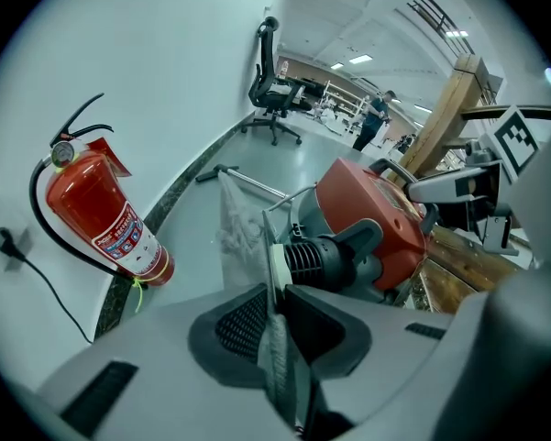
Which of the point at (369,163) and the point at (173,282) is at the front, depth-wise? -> The point at (173,282).
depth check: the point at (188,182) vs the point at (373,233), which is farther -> The point at (188,182).
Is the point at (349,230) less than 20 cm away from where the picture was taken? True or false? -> True.
